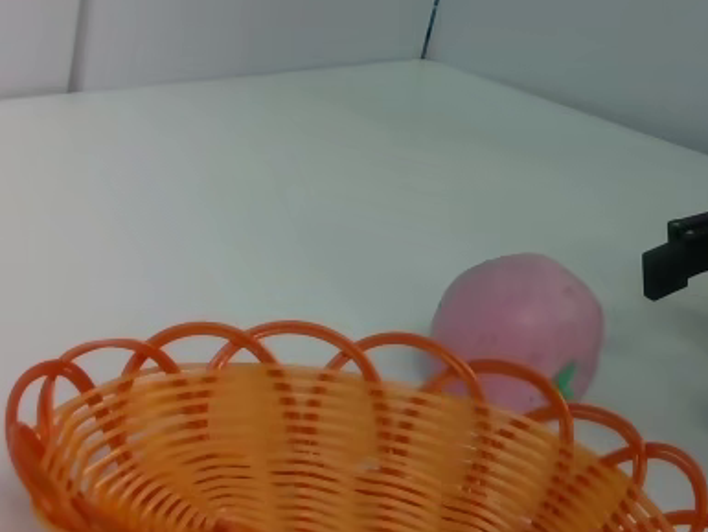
- greater camera distance (the point at <96, 13>, the point at <166, 380>): The point at <96, 13>.
- the point at <673, 420> vs the point at <420, 118> closest: The point at <673, 420>.
- the point at <144, 466> observed depth: 11.3 inches.
- the point at <370, 140> to the point at <673, 420> straight line: 11.9 inches.
- the point at <133, 472> depth estimate: 11.2 inches.
